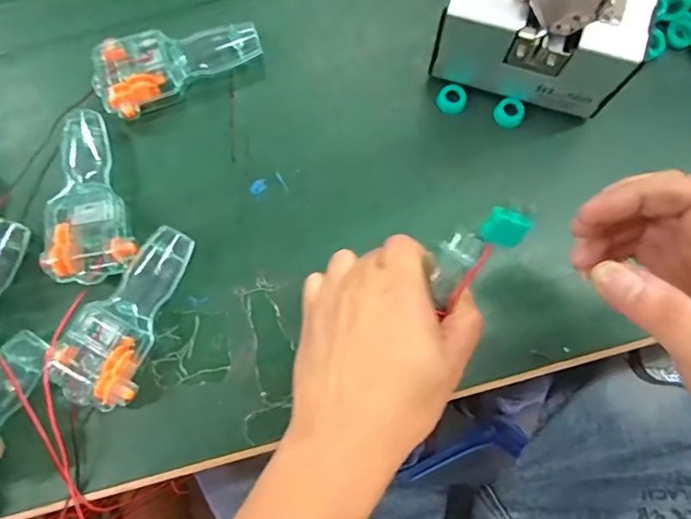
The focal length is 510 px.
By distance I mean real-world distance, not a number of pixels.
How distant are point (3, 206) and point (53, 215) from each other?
5.6 cm

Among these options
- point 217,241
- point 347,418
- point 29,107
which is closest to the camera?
point 347,418

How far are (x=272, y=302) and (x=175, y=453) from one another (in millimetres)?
117

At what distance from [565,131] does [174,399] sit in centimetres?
34.7

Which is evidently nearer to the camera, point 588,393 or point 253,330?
point 253,330

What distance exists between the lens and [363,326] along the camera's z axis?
0.256 m

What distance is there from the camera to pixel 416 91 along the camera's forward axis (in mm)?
393

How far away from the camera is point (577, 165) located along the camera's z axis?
39.4cm

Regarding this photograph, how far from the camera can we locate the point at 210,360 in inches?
13.68

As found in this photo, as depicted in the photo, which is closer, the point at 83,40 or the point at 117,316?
the point at 117,316

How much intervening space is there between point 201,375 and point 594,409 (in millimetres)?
406

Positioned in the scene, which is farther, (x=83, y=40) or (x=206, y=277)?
(x=83, y=40)

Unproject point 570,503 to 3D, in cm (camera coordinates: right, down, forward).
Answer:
(20.5, 22.2, 46.4)

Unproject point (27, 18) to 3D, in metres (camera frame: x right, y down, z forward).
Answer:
(-0.266, -0.202, 0.425)

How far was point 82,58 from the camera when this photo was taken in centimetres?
42.3

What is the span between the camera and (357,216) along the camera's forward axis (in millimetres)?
373

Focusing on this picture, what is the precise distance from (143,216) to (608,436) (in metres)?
0.475

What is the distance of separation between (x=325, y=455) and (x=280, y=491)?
2.6 cm

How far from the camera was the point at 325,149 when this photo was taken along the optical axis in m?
0.382

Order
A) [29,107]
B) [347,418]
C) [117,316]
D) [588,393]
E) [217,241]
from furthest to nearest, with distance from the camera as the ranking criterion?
[588,393] → [29,107] → [217,241] → [117,316] → [347,418]

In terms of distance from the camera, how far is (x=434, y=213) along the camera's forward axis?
15.24 inches

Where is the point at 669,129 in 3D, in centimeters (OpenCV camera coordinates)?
(25.0, -10.0, 39.1)

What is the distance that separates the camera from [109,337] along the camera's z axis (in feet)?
1.078
